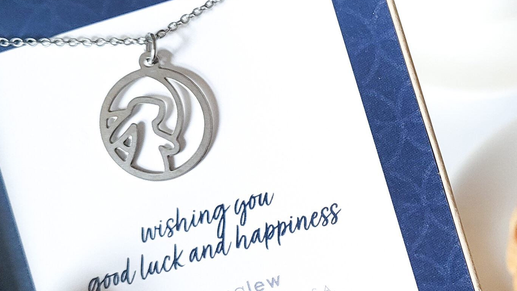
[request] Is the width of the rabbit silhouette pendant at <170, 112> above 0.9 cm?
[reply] Yes.
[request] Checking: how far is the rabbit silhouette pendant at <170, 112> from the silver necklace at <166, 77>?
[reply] It comes to 0.6 cm.
